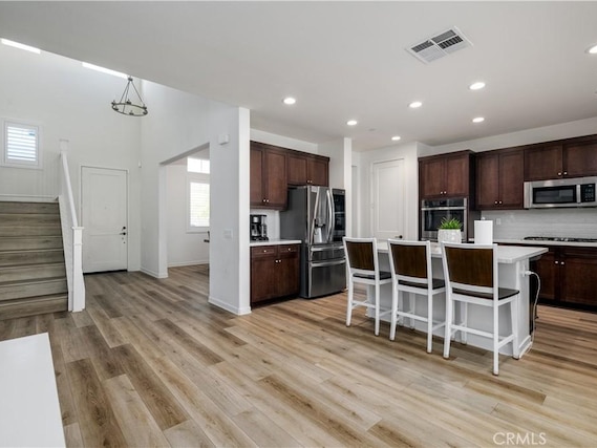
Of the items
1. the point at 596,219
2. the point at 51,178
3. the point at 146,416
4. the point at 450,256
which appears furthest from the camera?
the point at 51,178

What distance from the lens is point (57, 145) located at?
6.42 metres

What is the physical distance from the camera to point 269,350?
290cm

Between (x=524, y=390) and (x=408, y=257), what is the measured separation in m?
1.29

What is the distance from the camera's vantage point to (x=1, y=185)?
5.88 m

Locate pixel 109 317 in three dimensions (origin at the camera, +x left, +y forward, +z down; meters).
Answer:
(2.38, 3.80, 1.17)

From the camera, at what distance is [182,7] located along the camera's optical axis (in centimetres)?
208

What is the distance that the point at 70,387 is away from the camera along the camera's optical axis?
87.2 inches

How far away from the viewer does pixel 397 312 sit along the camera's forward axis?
316 cm

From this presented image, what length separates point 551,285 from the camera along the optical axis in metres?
4.40

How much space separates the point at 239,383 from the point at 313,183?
3.69 metres

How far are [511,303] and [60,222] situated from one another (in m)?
6.64

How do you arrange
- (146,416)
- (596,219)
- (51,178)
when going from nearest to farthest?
(146,416) < (596,219) < (51,178)

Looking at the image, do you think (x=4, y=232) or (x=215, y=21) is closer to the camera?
(x=215, y=21)

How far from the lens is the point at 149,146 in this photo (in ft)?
22.7

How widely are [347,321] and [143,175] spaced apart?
6.02 metres

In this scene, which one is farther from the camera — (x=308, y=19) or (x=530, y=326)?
(x=530, y=326)

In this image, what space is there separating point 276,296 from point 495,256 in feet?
9.49

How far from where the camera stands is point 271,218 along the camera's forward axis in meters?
5.28

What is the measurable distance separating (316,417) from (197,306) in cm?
283

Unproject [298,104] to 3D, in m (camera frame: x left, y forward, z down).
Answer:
(0.01, 3.91, -1.52)

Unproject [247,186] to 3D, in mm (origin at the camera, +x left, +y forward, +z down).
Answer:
(691, 4086, -504)
